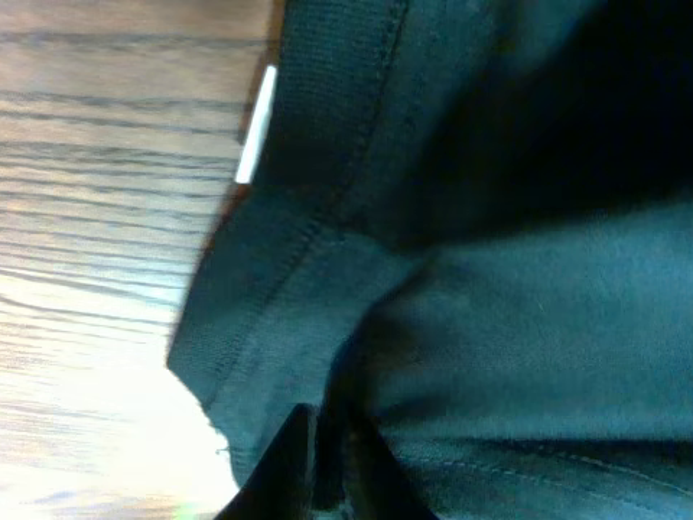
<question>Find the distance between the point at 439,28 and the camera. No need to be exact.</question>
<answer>about 8 centimeters</answer>
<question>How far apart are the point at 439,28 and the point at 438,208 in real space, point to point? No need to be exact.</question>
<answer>about 4 centimeters</answer>
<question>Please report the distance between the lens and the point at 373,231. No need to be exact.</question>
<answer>about 11 centimeters</answer>
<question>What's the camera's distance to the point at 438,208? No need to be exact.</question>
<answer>about 11 centimeters</answer>
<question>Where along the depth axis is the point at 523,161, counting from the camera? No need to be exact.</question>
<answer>about 10 centimeters</answer>
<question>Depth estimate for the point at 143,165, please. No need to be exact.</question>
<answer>about 10 centimeters</answer>
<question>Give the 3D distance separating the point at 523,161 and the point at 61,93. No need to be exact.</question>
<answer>about 9 centimeters</answer>
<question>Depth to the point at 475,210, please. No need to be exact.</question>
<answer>about 11 centimeters</answer>
